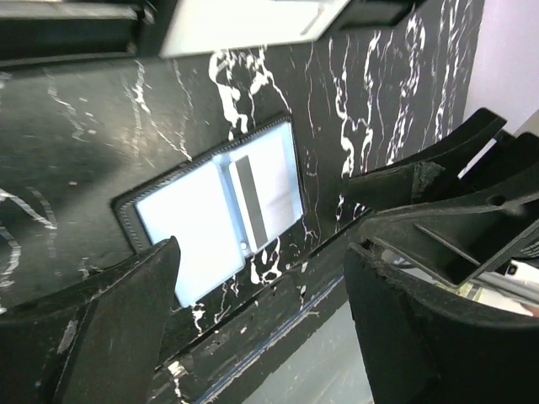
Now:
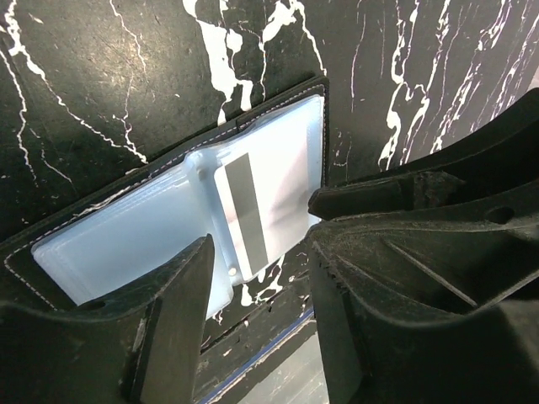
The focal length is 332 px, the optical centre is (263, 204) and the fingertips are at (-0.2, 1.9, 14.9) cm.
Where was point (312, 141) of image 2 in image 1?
[287, 151]
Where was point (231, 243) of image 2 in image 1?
[241, 218]
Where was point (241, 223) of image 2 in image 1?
[247, 204]
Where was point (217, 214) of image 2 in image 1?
[232, 195]
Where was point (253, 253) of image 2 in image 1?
[257, 230]
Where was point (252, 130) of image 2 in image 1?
[249, 141]
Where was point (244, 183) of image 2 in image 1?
[247, 176]
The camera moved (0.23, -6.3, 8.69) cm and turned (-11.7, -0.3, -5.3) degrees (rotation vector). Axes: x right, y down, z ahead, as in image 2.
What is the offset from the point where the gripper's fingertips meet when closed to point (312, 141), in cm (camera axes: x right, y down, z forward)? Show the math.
Same point in image 1: (287, 151)
Lens distortion: small
With the camera's turn undone = (287, 151) rotated by (11.7, 0.3, 5.3) degrees = (298, 81)
Disparity in y = 81 - 141 = -60 px
Pixels from centre = 81 - 204 = -123 px
Depth = (focal length * move down - pixels from centre * move ahead) / disparity = (332 * (-6.3) - (-123) * 8.69) / (-60) = (-2091.6 - (-1068.87)) / (-60) = -1022.73 / (-60) = 17.0 cm
Right of the camera = (x - centre x) * depth / focal length = (312 - 263) * 17.0 / 332 = 2.5 cm
Down from the camera = (y - centre y) * depth / focal length = (141 - 204) * 17.0 / 332 = -3.2 cm
From the fingertips = (right, down, depth) - fingertips = (2.5, -3.2, 17.0) - (-0.2, 1.9, 14.9) = (2.7, -5.1, 2.1) cm
Would the fingertips close on that exact spot? no
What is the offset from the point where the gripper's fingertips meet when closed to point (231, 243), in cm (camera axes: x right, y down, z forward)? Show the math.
Same point in image 1: (241, 218)
Lens distortion: small
With the camera's turn undone = (241, 218) rotated by (11.7, 0.3, 5.3) degrees = (244, 148)
Disparity in y = 148 - 243 = -95 px
Pixels from centre = 148 - 204 = -56 px
Depth = (focal length * move down - pixels from centre * move ahead) / disparity = (332 * (-6.3) - (-56) * 8.69) / (-95) = (-2091.6 - (-486.64)) / (-95) = -1604.96 / (-95) = 16.9 cm
Right of the camera = (x - centre x) * depth / focal length = (231 - 263) * 16.9 / 332 = -1.6 cm
Down from the camera = (y - centre y) * depth / focal length = (243 - 204) * 16.9 / 332 = 2.0 cm
From the fingertips = (right, down, depth) - fingertips = (-1.6, 2.0, 16.9) - (-0.2, 1.9, 14.9) = (-1.4, 0.1, 2.0) cm
Would the fingertips close on that exact spot? maybe
